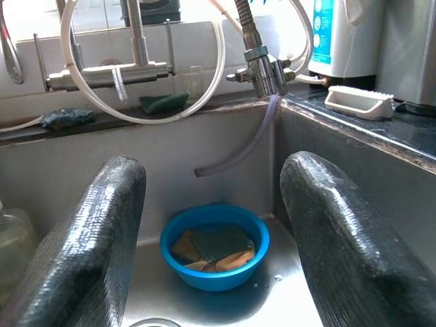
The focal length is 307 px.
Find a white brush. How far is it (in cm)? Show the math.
Location: (359, 102)
Edges: (326, 97), (392, 109)
Apparent span = √((392 − 326)² + (109 − 97)²) = 67 px
Real span ≈ 7.9 cm
Distance from the camera = focal length × real span / apparent span = 307 × 7.9 / 67 = 36.2 cm
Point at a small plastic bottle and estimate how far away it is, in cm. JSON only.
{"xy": [2, 239], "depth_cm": 40.7}
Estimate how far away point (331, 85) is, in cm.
45.7
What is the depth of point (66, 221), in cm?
6.5
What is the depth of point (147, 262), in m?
0.498
